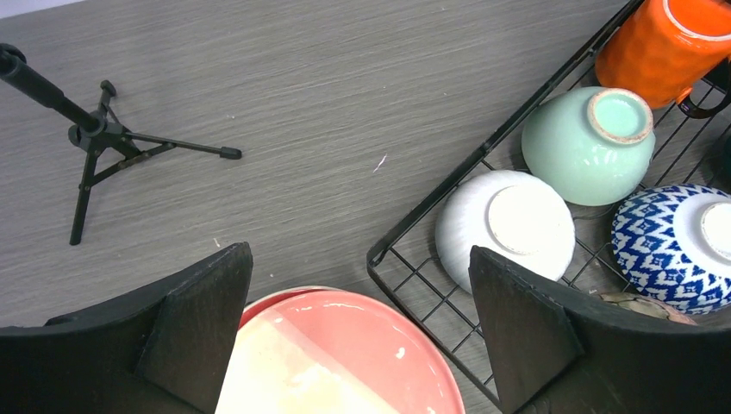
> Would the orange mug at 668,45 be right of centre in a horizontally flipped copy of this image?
No.
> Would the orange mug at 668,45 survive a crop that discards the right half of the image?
No.
